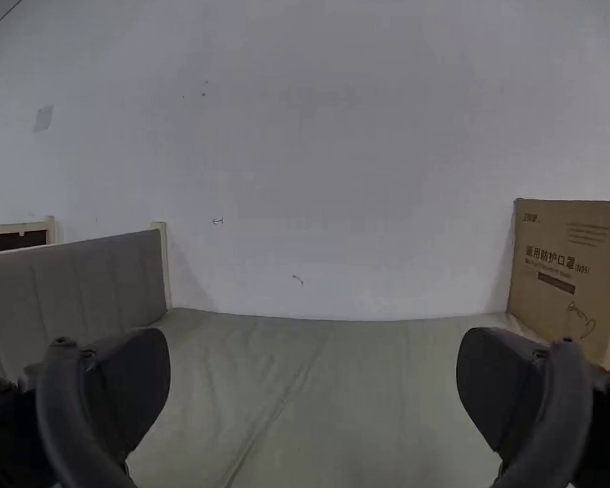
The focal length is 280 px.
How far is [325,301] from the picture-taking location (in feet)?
3.626

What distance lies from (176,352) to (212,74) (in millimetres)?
1087

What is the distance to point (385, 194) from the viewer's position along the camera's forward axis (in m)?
1.010

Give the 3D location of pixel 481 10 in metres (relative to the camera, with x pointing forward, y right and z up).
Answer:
(0.790, 0.834, 1.054)

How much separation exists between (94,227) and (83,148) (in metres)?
0.433

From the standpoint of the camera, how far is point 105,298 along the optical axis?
0.745 metres

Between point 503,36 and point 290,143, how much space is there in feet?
3.734

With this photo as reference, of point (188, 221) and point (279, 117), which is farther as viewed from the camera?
point (188, 221)

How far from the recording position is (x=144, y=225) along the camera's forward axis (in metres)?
1.148

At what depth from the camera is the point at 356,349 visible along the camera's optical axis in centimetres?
86.4

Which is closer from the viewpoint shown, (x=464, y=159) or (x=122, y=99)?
(x=464, y=159)

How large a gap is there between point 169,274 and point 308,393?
0.843 metres

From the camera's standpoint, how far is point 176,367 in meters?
0.709

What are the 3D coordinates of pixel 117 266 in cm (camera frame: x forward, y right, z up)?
(81.6, -63.7, -9.8)

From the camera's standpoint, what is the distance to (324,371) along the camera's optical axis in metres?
0.738

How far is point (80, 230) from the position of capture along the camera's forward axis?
1.206 meters

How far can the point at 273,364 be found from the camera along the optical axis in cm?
77.6

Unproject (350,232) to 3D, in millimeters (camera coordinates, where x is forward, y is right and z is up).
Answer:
(1050, 173, 41)

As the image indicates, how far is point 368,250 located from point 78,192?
4.936ft

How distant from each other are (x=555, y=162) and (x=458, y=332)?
0.895m
